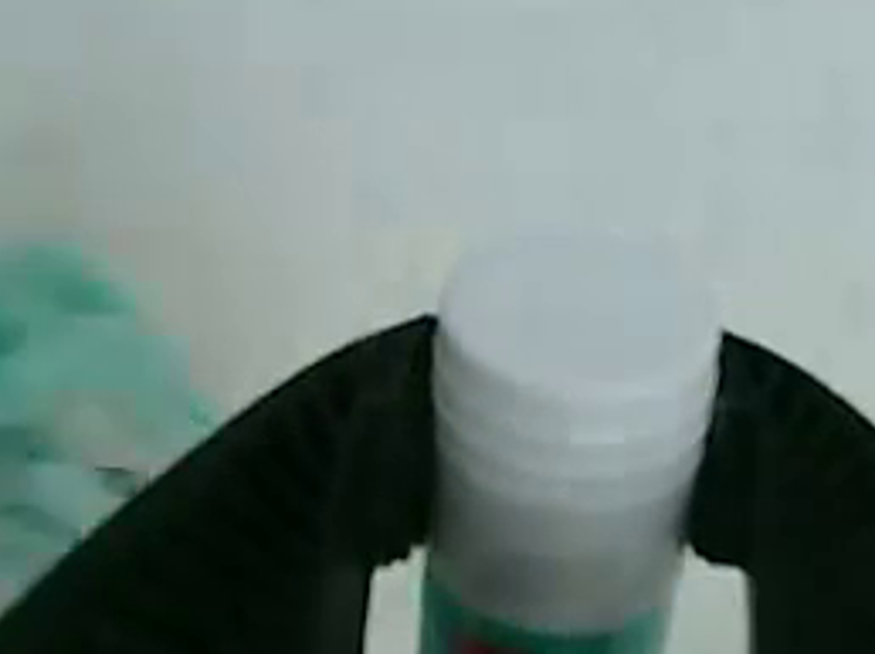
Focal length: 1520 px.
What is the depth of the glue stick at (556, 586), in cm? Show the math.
Real span ≈ 2.2 cm
Opposite edges: (424, 579), (672, 594)
Span in the image = √((672 − 424)² + (594 − 579)²) = 248 px
Distance from the camera = focal length × real span ÷ span in the image = 1520 × 2.2 ÷ 248 = 13.5 cm
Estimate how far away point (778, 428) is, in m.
0.123
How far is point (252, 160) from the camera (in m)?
0.422
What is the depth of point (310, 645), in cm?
9.5
